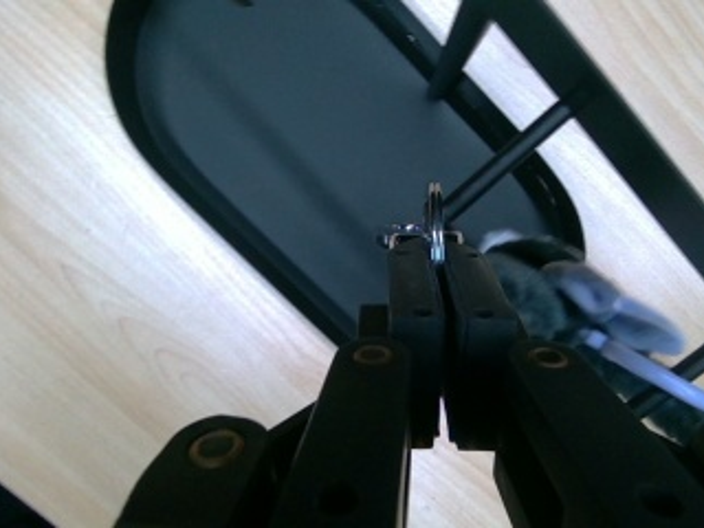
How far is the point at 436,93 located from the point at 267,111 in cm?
9.8

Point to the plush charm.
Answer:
[588,302]

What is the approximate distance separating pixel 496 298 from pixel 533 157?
213 mm

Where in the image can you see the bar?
(641,166)

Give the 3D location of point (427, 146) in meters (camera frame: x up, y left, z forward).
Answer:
(0.069, -0.045, 0.278)

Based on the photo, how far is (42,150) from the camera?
0.966 ft

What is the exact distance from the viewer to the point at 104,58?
28.3 centimetres

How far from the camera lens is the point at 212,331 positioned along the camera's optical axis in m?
0.30

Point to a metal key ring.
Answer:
(434, 203)

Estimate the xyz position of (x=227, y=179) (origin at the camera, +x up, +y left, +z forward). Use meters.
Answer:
(0.050, 0.072, 0.289)

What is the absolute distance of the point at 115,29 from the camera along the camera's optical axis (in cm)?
27.8

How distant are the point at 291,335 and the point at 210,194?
0.321 feet

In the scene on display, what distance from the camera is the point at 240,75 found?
27.9cm

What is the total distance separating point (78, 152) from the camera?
293 mm

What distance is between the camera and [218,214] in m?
0.29

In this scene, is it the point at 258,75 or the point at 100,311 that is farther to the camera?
the point at 100,311

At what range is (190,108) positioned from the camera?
28.4 centimetres

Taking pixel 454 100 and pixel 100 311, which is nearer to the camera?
pixel 454 100

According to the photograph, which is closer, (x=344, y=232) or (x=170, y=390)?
(x=344, y=232)

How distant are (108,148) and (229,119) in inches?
2.90
